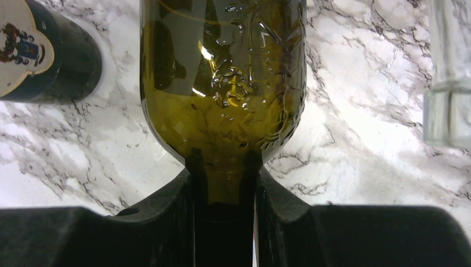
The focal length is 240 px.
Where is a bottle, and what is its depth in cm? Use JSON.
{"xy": [223, 58], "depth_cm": 9.3}
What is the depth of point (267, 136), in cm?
10.3
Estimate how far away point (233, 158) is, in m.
0.10
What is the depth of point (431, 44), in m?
0.19
